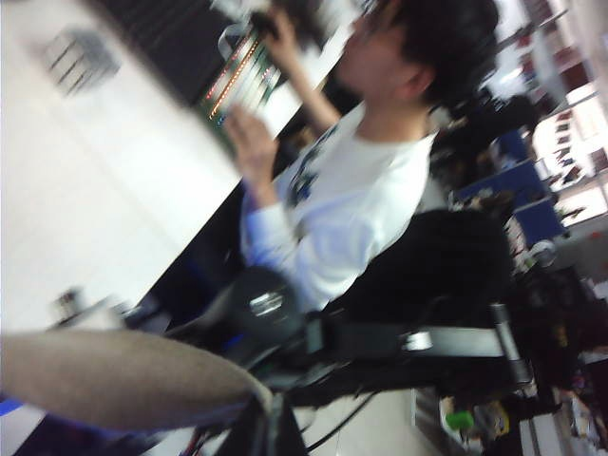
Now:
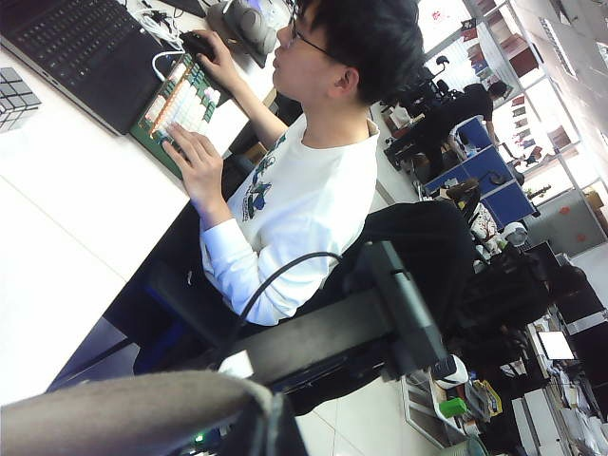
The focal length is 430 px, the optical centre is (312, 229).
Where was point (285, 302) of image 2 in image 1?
[317, 295]
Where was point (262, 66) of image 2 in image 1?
[320, 52]
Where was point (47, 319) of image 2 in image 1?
[105, 282]
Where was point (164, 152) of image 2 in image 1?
[224, 130]
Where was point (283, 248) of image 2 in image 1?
[324, 240]
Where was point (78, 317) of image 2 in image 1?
[132, 283]
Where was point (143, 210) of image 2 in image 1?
[198, 186]
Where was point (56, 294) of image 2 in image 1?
[114, 259]
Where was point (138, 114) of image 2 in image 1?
[201, 92]
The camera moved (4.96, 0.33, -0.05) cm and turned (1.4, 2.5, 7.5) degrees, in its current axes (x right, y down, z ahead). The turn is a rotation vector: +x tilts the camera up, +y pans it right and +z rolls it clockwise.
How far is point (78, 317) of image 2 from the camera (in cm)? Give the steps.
Match in image 1: (132, 283)
Lens distortion: small
With the camera's turn undone = (132, 283) rotated by (-1.4, -2.5, -7.5) degrees = (118, 320)
Parallax in x = 118 - 78 = 40 px
Pixels from centre = 118 - 312 = -194 px
Depth = (focal length · move right - pixels from centre · move ahead) / parallax = (430 · 4.96 - (-194) · (-0.05)) / 40 = (2132.8 - 9.7) / 40 = 2123.1 / 40 = 53.1 cm
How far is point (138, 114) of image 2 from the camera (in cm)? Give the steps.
Match in image 1: (201, 92)
Lens distortion: small
With the camera's turn undone = (201, 92) rotated by (-1.4, -2.5, -7.5) degrees = (165, 119)
Parallax in x = 165 - 138 = 27 px
Pixels from centre = 165 - 312 = -147 px
Depth = (focal length · move right - pixels from centre · move ahead) / parallax = (430 · 4.96 - (-147) · (-0.05)) / 27 = (2132.8 - 7.35) / 27 = 2125.45 / 27 = 78.7 cm
